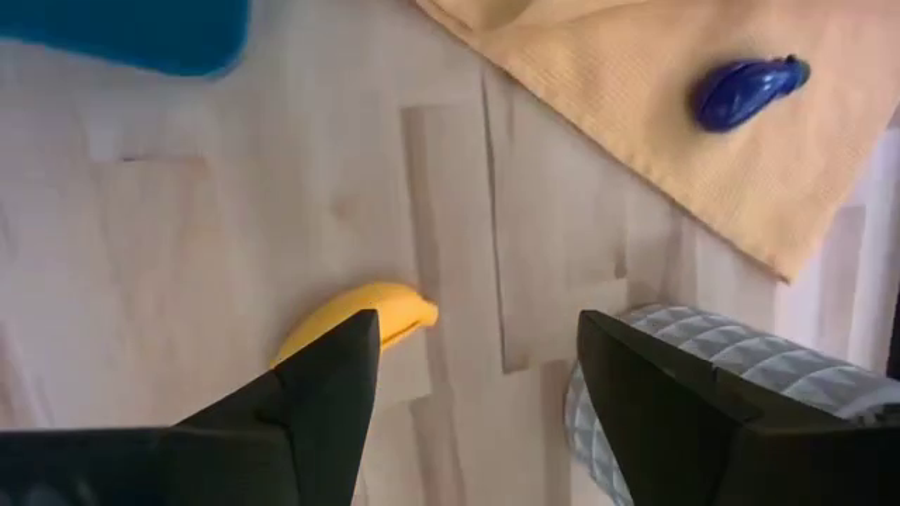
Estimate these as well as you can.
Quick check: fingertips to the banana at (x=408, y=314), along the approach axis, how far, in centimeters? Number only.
9.7
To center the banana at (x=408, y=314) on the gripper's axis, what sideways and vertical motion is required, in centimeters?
3.0 left; 4.9 down
